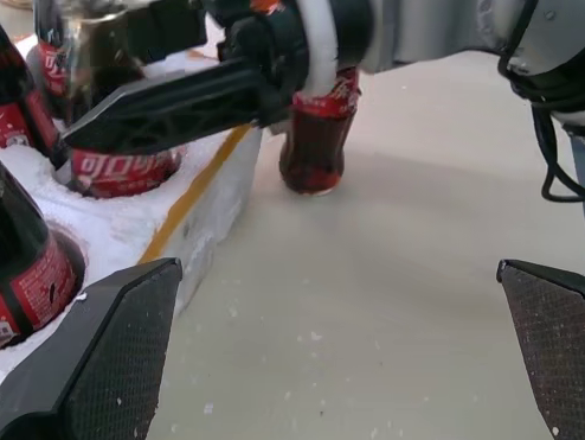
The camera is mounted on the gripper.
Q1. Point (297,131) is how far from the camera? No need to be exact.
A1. Approx. 35 cm

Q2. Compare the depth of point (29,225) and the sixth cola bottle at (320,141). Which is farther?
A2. The sixth cola bottle at (320,141)

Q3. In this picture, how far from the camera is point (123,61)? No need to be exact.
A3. Approx. 21 cm

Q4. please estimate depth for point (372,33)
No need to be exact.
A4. Approx. 21 cm

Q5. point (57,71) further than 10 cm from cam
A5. Yes

